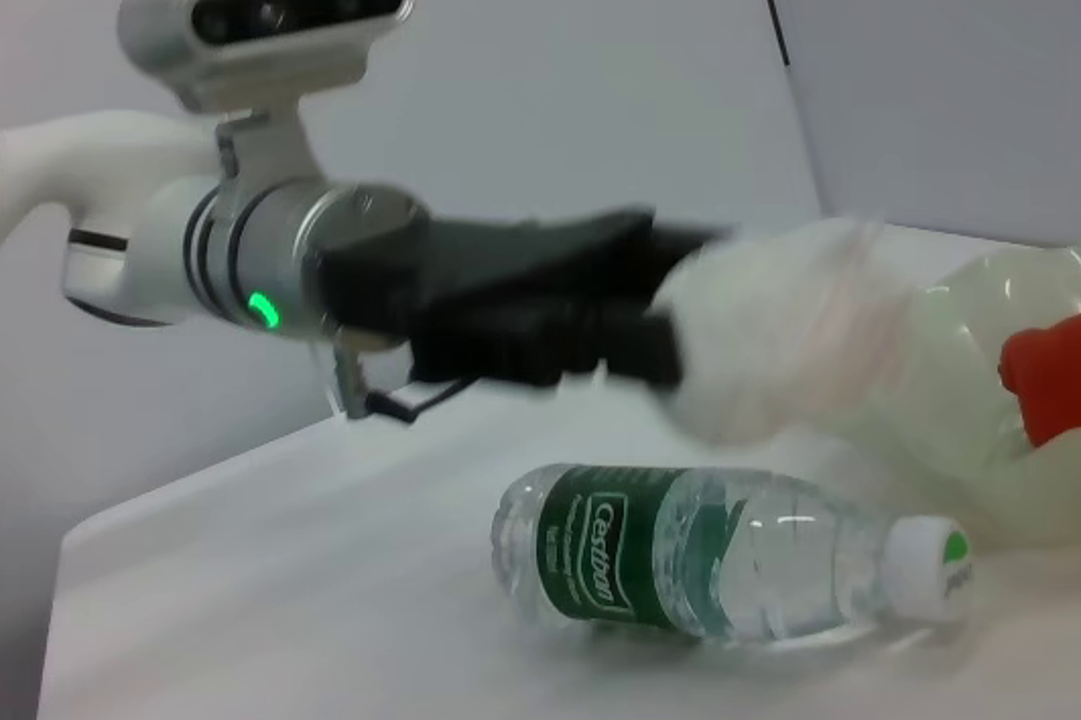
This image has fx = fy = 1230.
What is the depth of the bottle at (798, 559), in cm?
46.2
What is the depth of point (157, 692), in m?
0.556
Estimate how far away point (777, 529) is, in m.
0.421
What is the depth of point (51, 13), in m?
0.813
